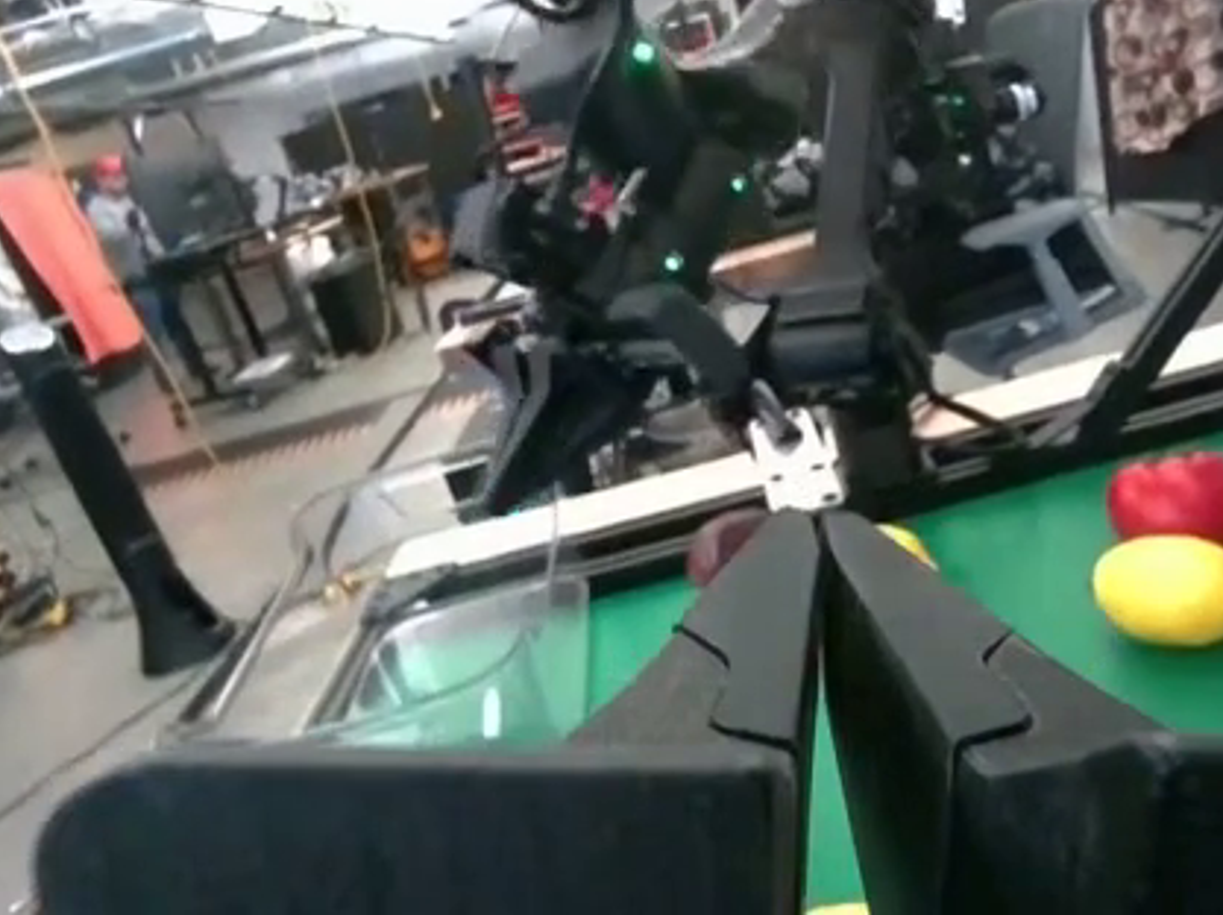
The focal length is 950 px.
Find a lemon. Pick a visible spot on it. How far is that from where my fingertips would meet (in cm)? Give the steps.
Where the fingertips would meet: at (824, 561), depth ≈ 11.0 cm
Lemon: at (1177, 593), depth ≈ 42.7 cm
Ahead = object depth - fingertip depth = 42.7 - 11.0 = 31.7 cm
Right of the fingertips ≈ 18.9 cm
Down from the fingertips ≈ 7.1 cm
Total distance = √(ahead² + right² + down²) = √(31.7² + 18.9² + 7.1²) = 37.6 cm
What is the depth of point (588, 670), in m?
0.564
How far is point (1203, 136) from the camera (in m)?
3.993
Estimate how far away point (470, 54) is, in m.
4.850
